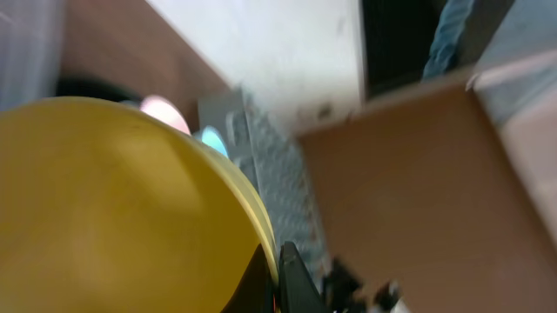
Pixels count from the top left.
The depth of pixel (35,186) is 11.4 cm.
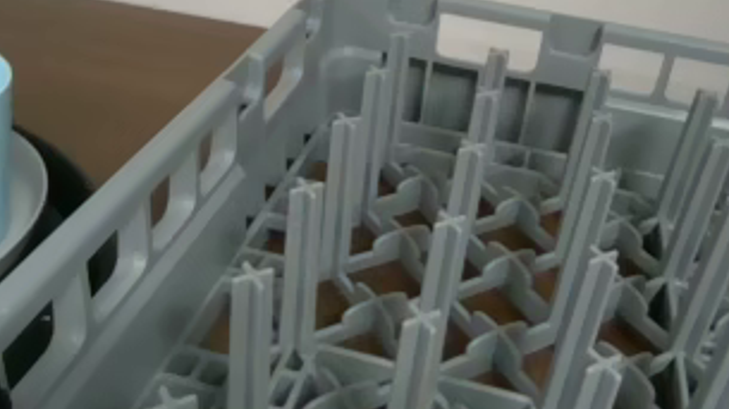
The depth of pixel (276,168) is 39.9 cm.
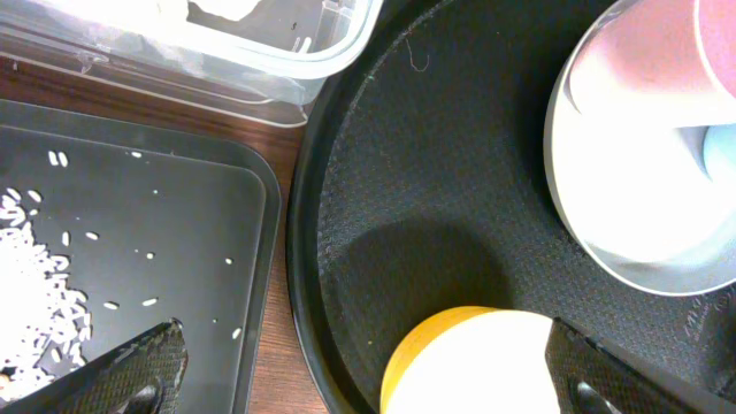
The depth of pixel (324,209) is 20.4 cm.
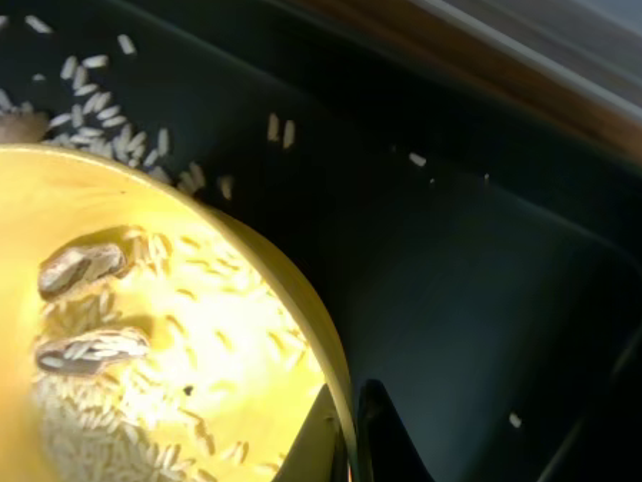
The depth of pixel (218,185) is 12.4 cm.
